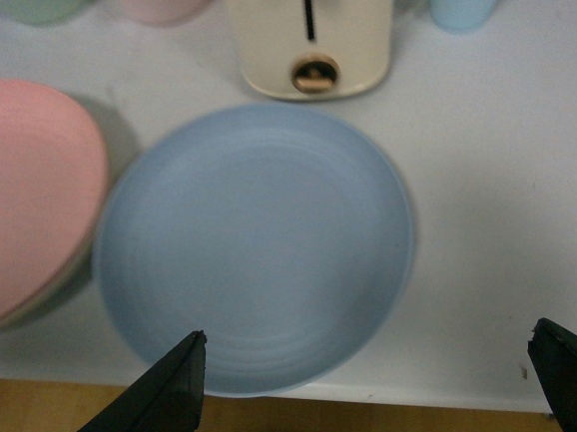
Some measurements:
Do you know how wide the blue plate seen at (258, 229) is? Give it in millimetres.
Looks like 231 mm.
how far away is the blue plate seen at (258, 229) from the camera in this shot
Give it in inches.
Around 12.4 in.
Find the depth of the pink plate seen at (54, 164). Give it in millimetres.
Roughly 343 mm from the viewpoint.
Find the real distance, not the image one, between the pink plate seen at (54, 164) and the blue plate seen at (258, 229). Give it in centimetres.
Approximately 19.4 cm.
